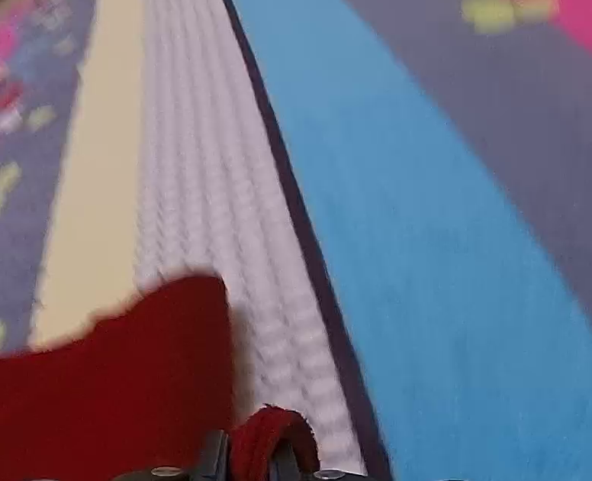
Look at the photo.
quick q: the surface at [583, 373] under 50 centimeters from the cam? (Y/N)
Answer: Y
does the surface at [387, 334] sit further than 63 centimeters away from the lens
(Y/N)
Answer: N
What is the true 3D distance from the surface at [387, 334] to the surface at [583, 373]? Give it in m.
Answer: ~0.090 meters
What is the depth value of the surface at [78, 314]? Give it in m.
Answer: ~0.356 meters
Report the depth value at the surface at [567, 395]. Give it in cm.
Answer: ~20.3 centimeters
